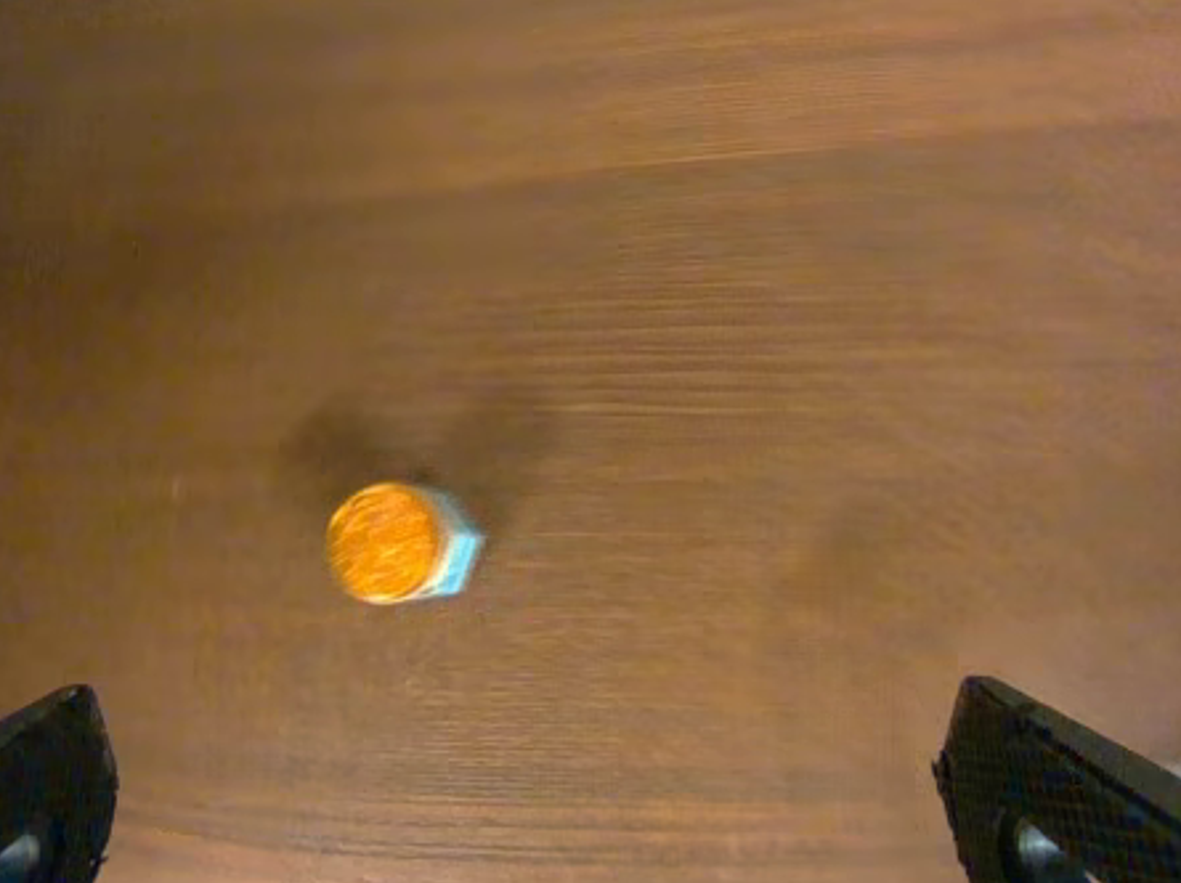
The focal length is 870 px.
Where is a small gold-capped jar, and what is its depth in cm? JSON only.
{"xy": [402, 531], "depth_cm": 30.4}
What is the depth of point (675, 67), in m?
0.367
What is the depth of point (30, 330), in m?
0.421
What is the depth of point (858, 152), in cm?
34.0
